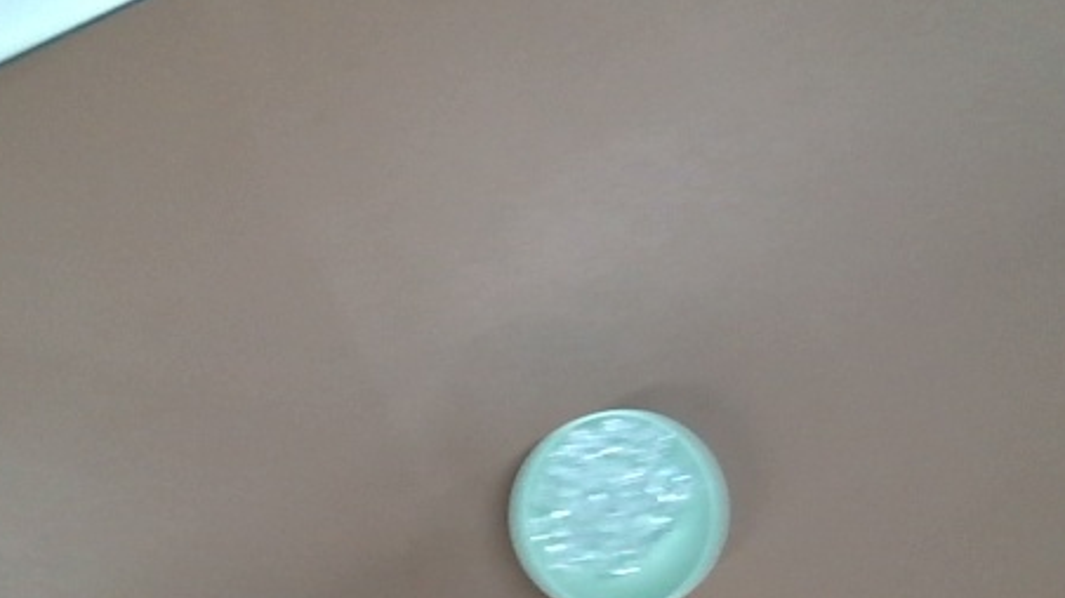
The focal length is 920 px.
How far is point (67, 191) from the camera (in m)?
0.622
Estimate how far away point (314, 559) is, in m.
0.638
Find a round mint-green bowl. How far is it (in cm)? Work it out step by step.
Pixel: (679, 561)
Edges: (510, 513), (729, 513)
Size in the image = 729 − 510 = 219 px
Actual size ≈ 14.3 cm
Depth = focal length × actual size ÷ size in the image = 920 × 14.3 ÷ 219 = 60.1 cm
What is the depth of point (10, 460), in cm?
62.9
